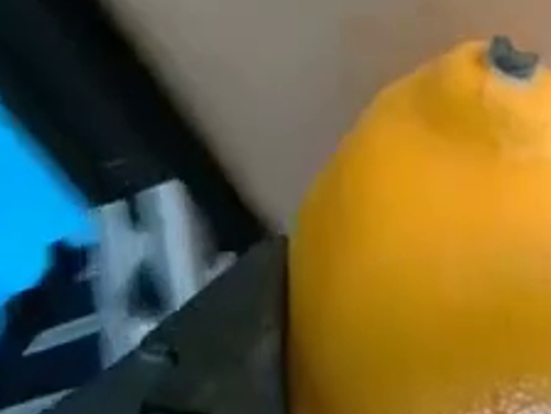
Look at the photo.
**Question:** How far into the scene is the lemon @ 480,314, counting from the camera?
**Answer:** around 7.7 centimeters

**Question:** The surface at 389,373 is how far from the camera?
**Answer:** around 8.0 centimeters

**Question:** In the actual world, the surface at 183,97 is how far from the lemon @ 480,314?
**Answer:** around 6.9 centimeters

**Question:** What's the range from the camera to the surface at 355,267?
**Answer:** around 8.2 centimeters

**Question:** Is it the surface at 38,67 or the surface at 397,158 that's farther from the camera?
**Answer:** the surface at 38,67

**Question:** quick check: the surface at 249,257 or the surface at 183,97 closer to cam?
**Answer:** the surface at 249,257

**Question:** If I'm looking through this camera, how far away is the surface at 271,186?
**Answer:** around 13.6 centimeters

